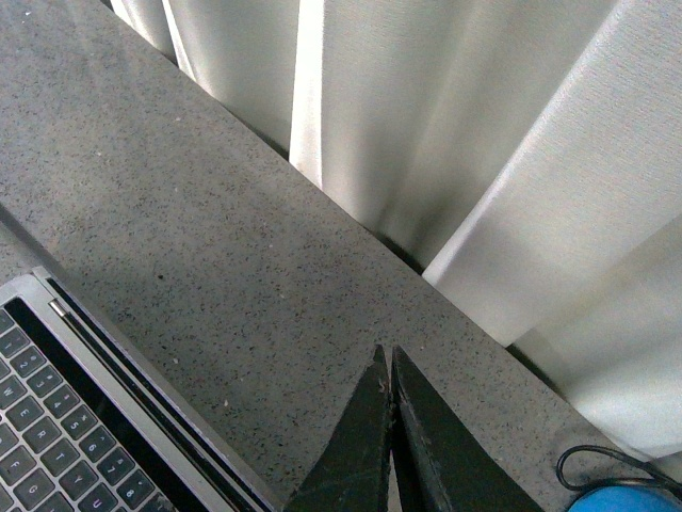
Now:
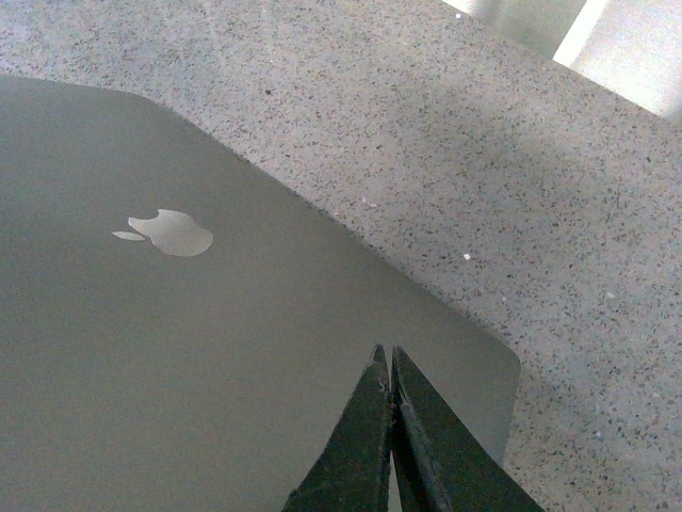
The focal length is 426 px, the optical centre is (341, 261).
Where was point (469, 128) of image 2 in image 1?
[335, 339]
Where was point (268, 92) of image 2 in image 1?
[159, 277]
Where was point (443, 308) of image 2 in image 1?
out of view
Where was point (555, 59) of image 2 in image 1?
[423, 276]
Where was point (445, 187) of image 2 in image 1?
[303, 398]
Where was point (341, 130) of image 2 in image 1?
[219, 327]
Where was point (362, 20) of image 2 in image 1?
[263, 215]
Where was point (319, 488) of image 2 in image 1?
on the gripper
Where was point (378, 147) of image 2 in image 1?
[250, 349]
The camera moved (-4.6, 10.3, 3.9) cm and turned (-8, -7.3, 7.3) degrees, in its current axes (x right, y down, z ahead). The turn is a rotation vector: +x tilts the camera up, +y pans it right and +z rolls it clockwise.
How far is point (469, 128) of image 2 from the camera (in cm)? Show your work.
Match in image 1: (335, 339)
Lens distortion: small
Without the rotation = (335, 339) rotated by (8, 7.3, -7.3) degrees = (395, 276)
Shift in y = 276 − 128 = 148 px
Pixels from centre = 276 − 261 = 15 px
Depth = (focal length × move down − pixels from centre × move ahead) ÷ shift = (426 × 10.3 − 15 × 3.9) ÷ 148 = (4387.8 − 58.5) ÷ 148 = 4329.3 ÷ 148 = 29.3 cm
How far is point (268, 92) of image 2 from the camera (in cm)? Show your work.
Match in image 1: (159, 277)
Lens distortion: small
Without the rotation = (159, 277) rotated by (8, 7.3, -7.3) degrees = (220, 237)
Shift in y = 237 − 92 = 145 px
Pixels from centre = 237 − 261 = -24 px
Depth = (focal length × move down − pixels from centre × move ahead) ÷ shift = (426 × 10.3 − (-24) × 3.9) ÷ 145 = (4387.8 − (-93.6)) ÷ 145 = 4481.4 ÷ 145 = 30.9 cm
